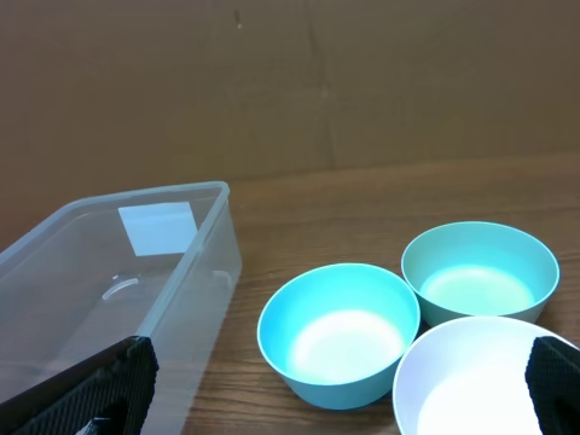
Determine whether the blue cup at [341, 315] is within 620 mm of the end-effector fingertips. Yes.
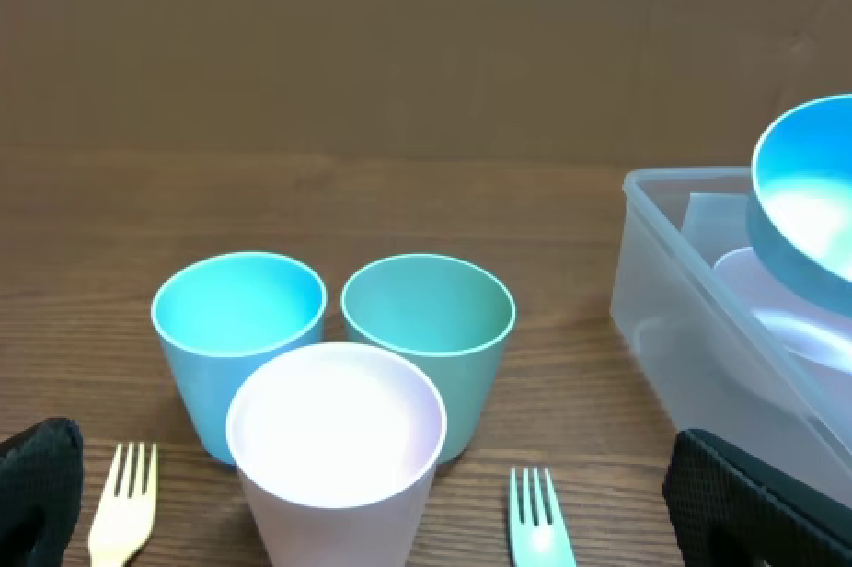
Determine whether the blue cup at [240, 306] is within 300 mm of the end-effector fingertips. Yes.
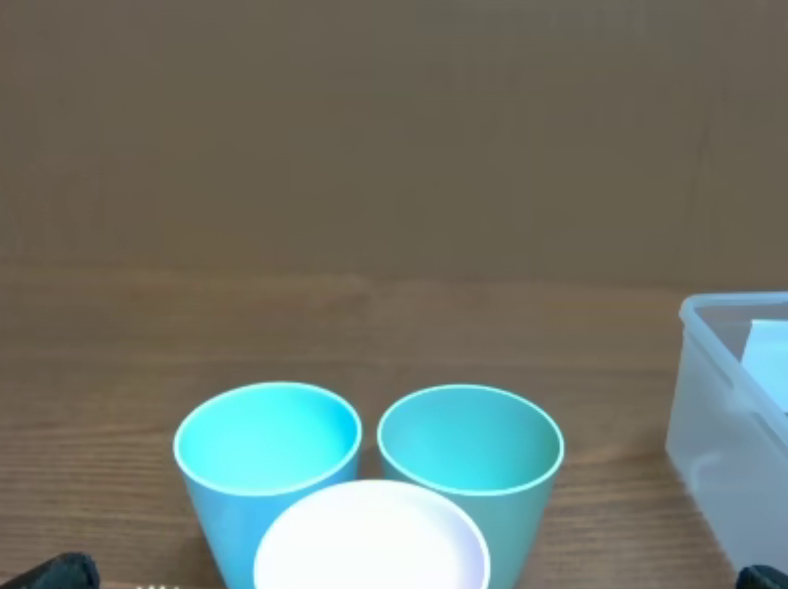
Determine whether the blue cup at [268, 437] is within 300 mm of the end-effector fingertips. Yes.
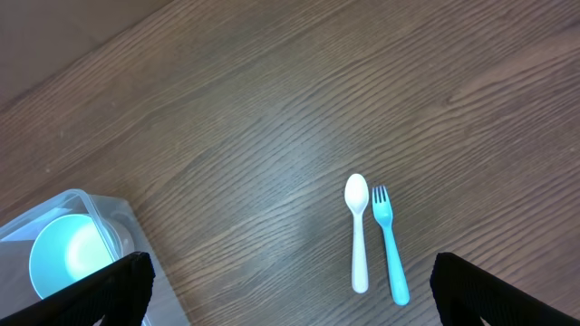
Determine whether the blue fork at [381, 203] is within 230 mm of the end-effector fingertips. No.
